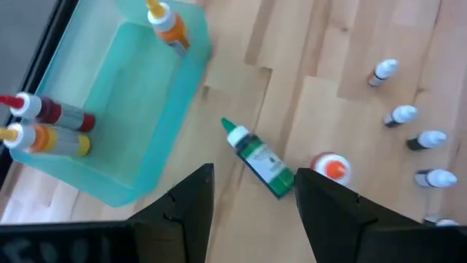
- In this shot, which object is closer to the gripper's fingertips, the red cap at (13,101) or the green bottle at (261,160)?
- The green bottle
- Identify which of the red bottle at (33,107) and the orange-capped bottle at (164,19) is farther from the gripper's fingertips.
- The red bottle
